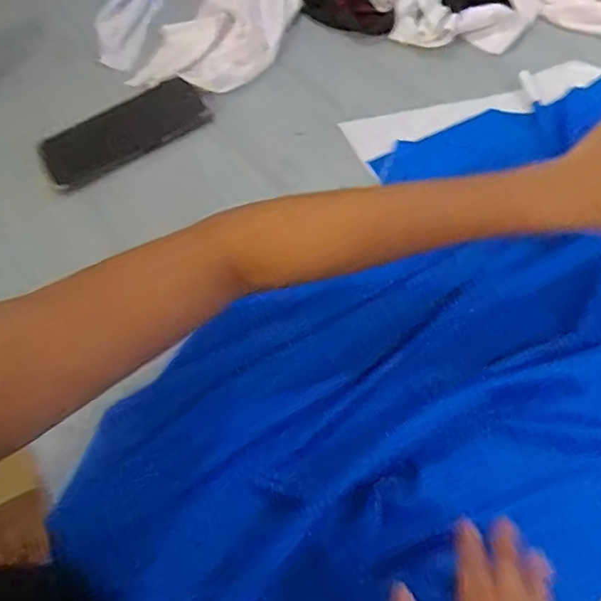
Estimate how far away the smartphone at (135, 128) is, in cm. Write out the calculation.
Edge pixels: (46, 172), (201, 95)
Real span across the line of sight ≈ 18.2 cm
Apparent span = √((201 − 46)² + (172 − 95)²) = 173 px
Focal length ≈ 560 px
Depth = focal length × real span ÷ apparent span = 560 × 18.2 ÷ 173 = 58.9 cm
